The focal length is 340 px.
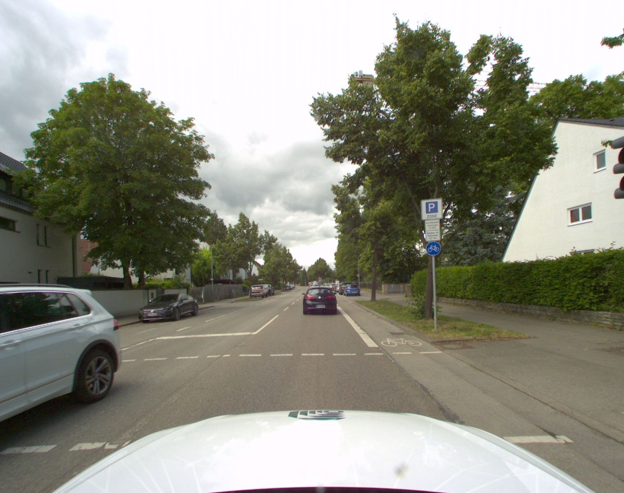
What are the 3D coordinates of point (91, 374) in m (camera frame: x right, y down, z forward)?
(-2.97, 1.70, 4.38)

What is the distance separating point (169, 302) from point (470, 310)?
49.0ft

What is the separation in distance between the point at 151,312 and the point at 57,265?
11171mm

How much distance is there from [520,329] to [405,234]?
15.5 m

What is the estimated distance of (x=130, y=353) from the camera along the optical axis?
539 centimetres

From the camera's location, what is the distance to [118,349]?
507cm

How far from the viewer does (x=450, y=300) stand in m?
19.3

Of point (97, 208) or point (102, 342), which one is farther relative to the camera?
point (97, 208)

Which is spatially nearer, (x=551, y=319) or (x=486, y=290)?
(x=551, y=319)

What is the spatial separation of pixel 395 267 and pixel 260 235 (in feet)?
55.5

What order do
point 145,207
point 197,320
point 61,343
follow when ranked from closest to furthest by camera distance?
point 61,343, point 197,320, point 145,207

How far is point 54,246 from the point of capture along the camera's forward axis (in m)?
22.2

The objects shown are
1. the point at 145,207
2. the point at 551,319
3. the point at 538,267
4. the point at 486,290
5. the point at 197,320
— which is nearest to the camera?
the point at 551,319

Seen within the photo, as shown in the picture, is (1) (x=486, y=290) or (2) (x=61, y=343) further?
(1) (x=486, y=290)

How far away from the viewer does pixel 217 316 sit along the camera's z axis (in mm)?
18130

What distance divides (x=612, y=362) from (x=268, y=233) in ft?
127

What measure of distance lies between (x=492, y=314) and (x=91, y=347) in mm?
13652

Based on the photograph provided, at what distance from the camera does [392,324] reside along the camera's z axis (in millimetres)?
12259

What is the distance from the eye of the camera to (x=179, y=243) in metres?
21.5

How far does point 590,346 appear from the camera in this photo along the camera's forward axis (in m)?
6.82

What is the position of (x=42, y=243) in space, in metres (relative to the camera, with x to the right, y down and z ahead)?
(-16.70, -0.17, 21.01)

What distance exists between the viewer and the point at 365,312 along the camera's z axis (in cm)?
1712

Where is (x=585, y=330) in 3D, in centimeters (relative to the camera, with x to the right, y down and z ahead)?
(695, 212, 840)
